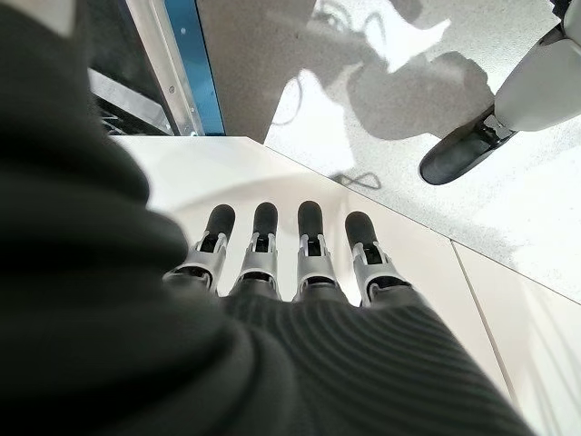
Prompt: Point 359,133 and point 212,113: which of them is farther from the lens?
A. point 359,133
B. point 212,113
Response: A

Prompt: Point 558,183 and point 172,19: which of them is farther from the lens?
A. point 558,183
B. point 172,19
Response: A

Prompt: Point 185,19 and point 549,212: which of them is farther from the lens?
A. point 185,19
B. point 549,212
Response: B

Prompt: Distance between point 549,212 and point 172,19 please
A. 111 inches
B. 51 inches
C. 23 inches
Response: C

